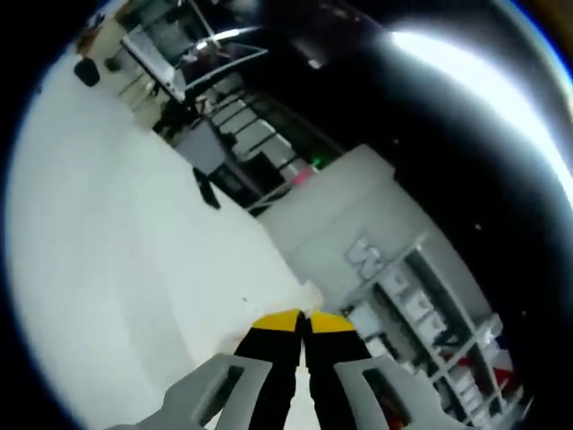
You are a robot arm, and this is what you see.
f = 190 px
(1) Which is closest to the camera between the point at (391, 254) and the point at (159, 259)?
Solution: The point at (159, 259)
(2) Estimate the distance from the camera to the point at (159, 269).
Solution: 0.20 m
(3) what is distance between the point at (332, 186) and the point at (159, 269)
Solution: 2.74 m
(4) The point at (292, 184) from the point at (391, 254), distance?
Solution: 1.76 m
